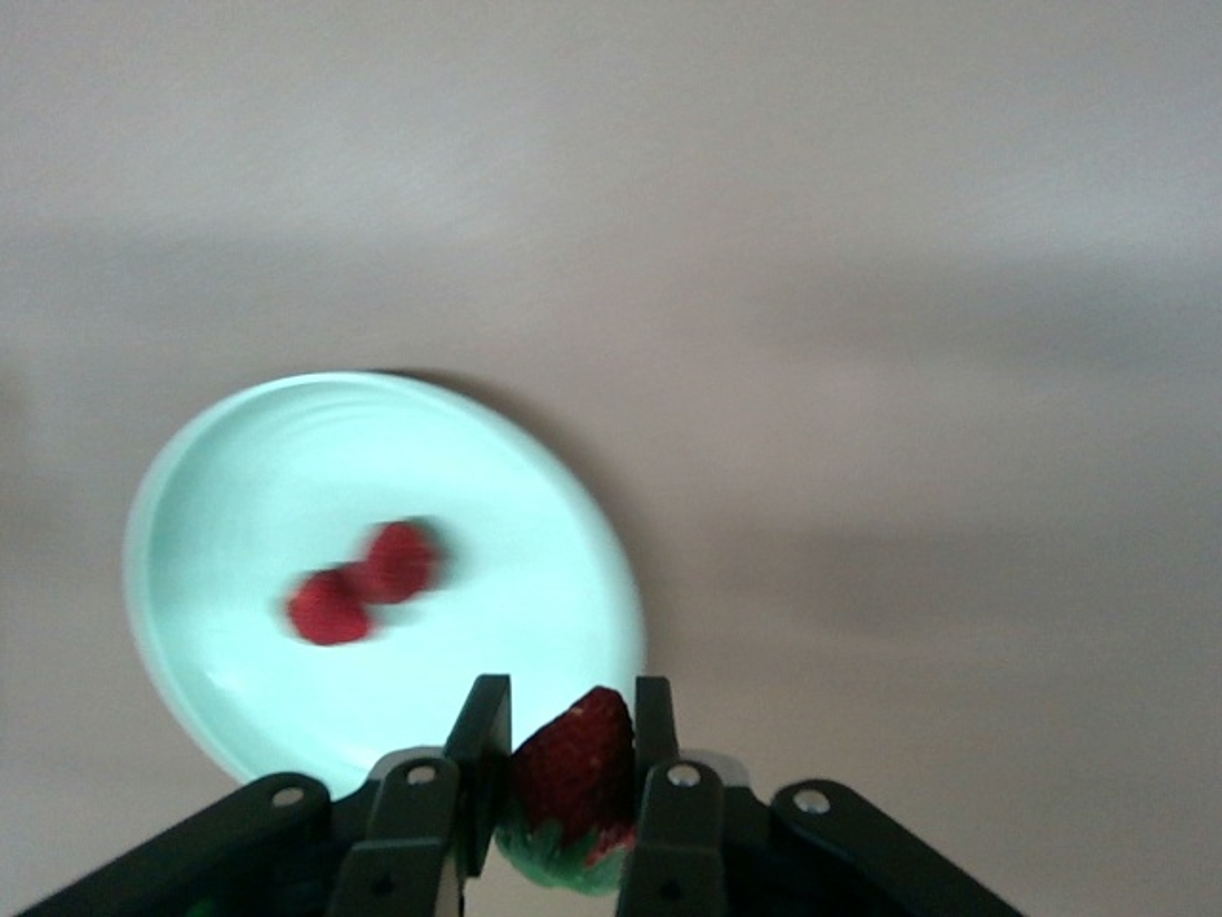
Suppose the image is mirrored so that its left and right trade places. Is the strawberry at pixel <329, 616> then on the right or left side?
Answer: right
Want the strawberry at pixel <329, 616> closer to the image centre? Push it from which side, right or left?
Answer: left
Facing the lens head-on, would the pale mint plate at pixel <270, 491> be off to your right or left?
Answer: right
